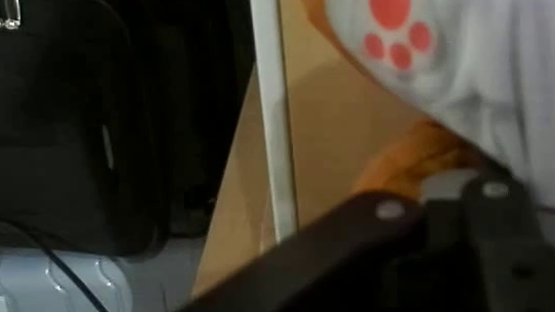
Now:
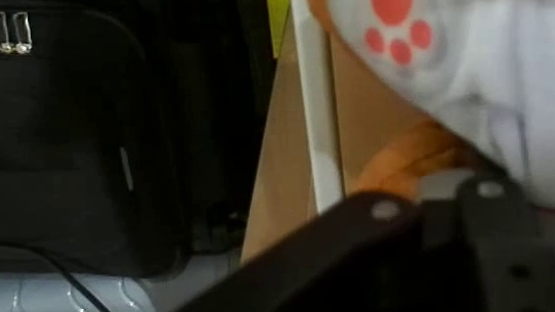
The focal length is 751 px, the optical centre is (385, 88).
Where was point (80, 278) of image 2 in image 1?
[60, 255]
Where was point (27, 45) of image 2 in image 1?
[15, 21]
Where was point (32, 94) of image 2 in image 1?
[18, 70]
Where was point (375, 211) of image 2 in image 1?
on the gripper
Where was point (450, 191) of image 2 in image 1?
on the gripper
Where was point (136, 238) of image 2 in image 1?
[115, 217]
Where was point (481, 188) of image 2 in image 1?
on the gripper
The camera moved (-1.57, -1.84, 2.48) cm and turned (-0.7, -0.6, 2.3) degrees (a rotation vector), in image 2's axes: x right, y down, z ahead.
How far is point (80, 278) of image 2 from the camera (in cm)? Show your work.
In image 1: (60, 255)
Lens distortion: small
With the camera's turn undone = (60, 255) rotated by (0.7, 0.6, -2.3) degrees = (77, 257)
Disparity in y = 257 - 278 = -21 px
Pixels from centre = 257 - 88 = 169 px
Depth = (focal length * move down - pixels from centre * move ahead) / disparity = (751 * (-1.84) - 169 * 2.48) / (-21) = (-1381.84 - 419.12) / (-21) = -1800.96 / (-21) = 85.8 cm
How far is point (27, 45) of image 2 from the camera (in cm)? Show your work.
In image 1: (15, 21)
Lens distortion: small
With the camera's turn undone = (15, 21) rotated by (0.7, 0.6, -2.3) degrees = (22, 27)
Disparity in y = 27 - 45 = -18 px
Pixels from centre = 27 - 88 = -61 px
Depth = (focal length * move down - pixels from centre * move ahead) / disparity = (751 * (-1.84) - (-61) * 2.48) / (-18) = (-1381.84 - (-151.28)) / (-18) = -1230.56 / (-18) = 68.4 cm
